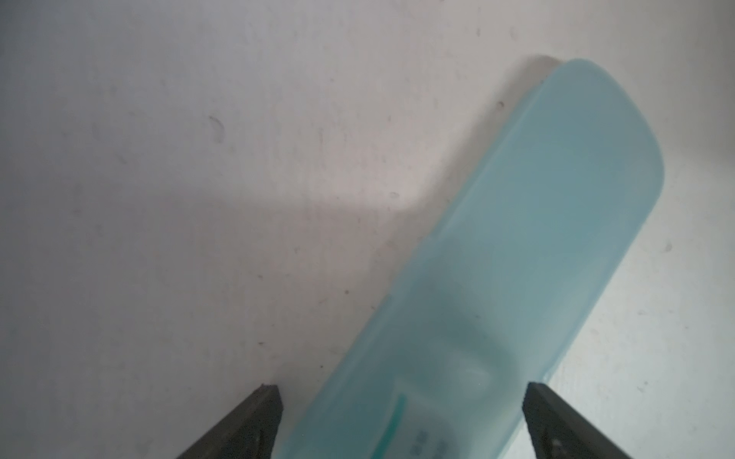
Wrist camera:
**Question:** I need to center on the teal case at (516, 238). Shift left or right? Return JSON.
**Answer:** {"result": "right"}

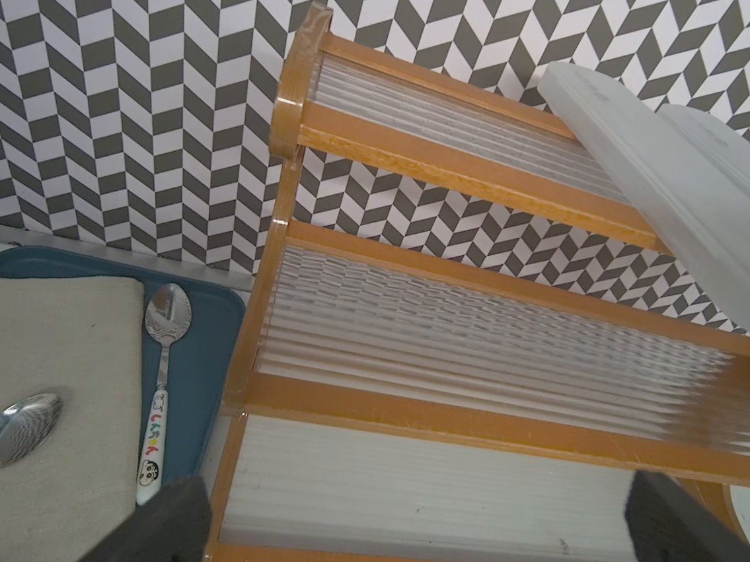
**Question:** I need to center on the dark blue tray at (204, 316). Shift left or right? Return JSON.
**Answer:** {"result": "left"}

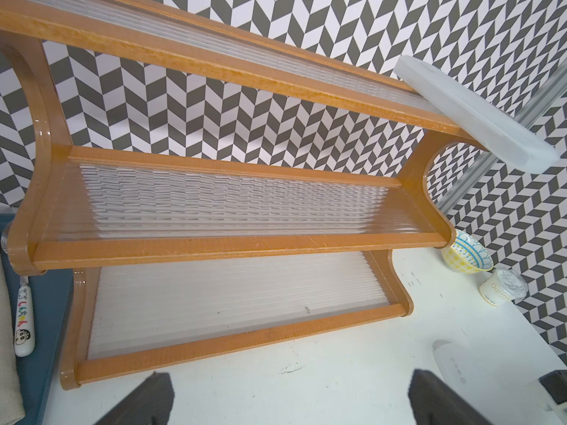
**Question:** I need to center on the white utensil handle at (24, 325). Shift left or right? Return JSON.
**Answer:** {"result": "left"}

